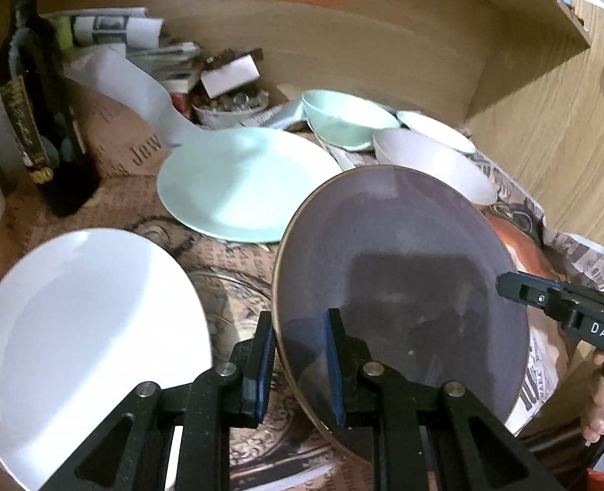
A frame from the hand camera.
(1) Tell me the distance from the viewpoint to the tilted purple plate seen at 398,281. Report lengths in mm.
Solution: 165 millimeters
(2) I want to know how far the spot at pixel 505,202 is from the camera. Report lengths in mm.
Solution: 369 millimeters
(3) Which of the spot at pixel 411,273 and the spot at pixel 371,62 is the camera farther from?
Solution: the spot at pixel 371,62
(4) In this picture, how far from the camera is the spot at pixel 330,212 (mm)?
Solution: 156 millimeters
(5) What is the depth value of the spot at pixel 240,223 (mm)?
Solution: 222 millimeters
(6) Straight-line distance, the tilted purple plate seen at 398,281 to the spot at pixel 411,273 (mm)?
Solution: 13 millimeters
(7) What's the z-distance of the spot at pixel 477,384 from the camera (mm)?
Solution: 124 millimeters
